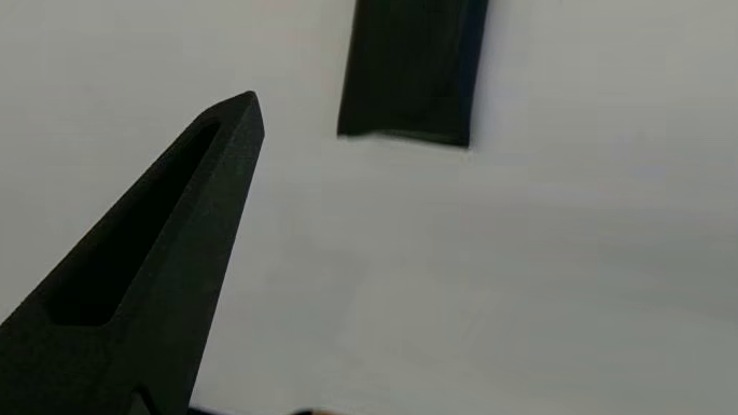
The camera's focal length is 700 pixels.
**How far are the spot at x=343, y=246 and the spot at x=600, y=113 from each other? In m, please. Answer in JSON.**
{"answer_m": 0.183}

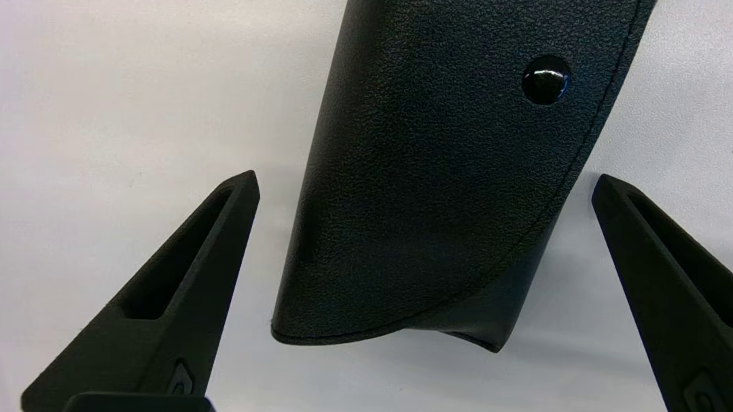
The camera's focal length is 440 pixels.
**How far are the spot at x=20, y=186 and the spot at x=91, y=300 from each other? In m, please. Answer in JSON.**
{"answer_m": 0.059}

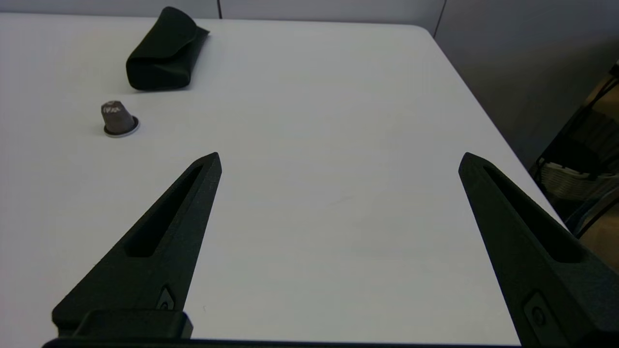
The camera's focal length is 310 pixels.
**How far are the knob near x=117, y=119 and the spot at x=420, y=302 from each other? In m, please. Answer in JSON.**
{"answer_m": 0.323}

